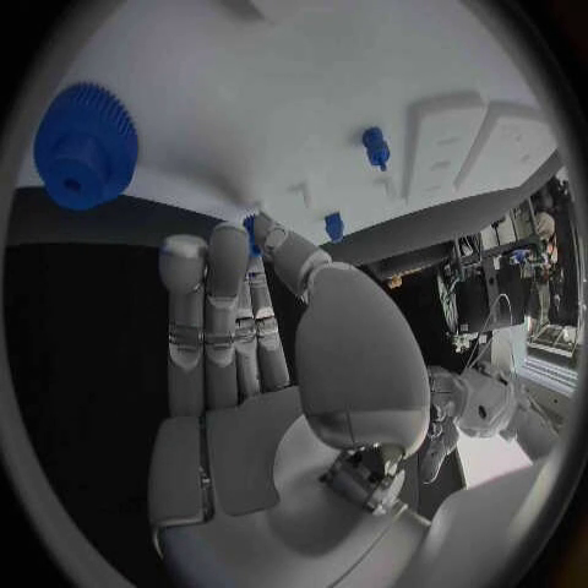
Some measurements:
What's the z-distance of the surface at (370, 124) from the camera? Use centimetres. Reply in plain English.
The depth of the surface at (370, 124) is 6.7 centimetres.

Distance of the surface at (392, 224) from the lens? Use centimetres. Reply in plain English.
The distance between the lens and the surface at (392, 224) is 23.2 centimetres.

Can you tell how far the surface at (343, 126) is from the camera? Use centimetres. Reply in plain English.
Looking through the camera, the surface at (343, 126) is about 7.0 centimetres away.

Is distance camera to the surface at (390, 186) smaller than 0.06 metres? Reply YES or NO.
NO

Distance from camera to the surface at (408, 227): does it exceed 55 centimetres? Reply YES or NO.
NO

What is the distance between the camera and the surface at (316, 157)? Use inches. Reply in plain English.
The estimated depth of the surface at (316, 157) from the camera is 3.6 inches.

